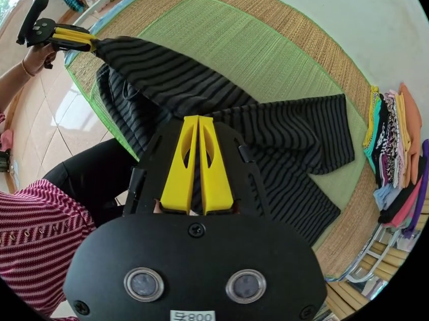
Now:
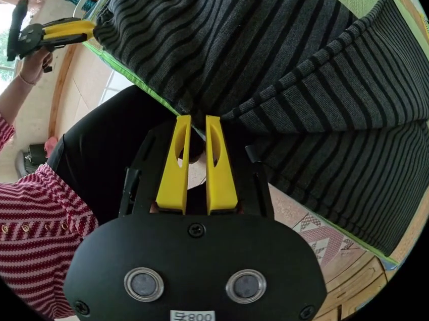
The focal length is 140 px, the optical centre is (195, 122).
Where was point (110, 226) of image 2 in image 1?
on the gripper
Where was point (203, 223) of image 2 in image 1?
on the gripper
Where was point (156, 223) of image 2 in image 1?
on the gripper
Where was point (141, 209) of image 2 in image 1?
on the gripper
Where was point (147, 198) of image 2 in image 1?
on the gripper
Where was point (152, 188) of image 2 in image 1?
on the gripper
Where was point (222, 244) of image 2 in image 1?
on the gripper
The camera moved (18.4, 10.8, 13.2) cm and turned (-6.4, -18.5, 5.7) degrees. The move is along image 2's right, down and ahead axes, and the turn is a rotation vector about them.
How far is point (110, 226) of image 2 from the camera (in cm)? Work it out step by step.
In image 1: it moves with the camera, so can't triangulate
Depth ≈ 4.2 cm
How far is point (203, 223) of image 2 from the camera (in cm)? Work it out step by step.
In image 1: it moves with the camera, so can't triangulate
Depth ≈ 4.6 cm
